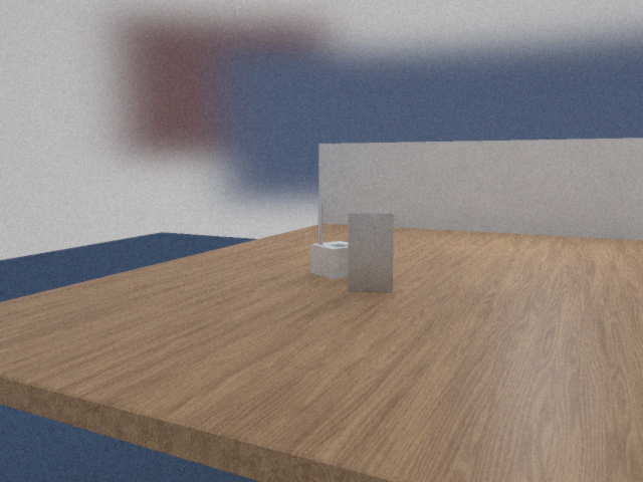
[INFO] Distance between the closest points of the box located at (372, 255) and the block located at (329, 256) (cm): 6.6
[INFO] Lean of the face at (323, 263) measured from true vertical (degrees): 0
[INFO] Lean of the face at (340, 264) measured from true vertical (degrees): 0
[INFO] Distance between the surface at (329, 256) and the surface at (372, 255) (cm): 11.3
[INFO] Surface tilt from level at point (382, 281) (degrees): 90
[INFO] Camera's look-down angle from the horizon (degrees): 9
